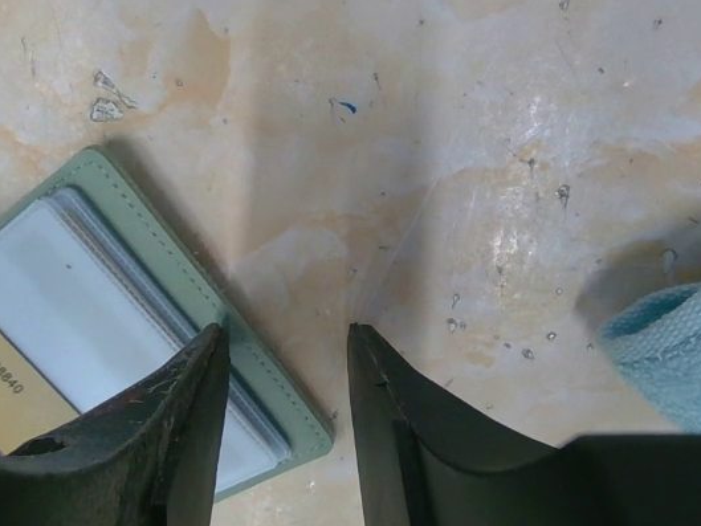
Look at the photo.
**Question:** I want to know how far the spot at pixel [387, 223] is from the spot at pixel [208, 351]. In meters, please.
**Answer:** I get 0.053 meters.

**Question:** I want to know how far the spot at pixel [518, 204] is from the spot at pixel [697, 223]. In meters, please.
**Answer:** I get 0.040 meters.

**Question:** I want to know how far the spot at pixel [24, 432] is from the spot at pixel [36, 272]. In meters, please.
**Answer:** I get 0.047 meters.

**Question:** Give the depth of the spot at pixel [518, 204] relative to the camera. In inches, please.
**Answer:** 5.4 inches from the camera.

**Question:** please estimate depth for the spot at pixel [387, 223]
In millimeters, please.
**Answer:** Estimated at 141 millimeters.

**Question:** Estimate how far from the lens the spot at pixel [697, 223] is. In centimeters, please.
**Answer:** Approximately 13.6 centimeters.

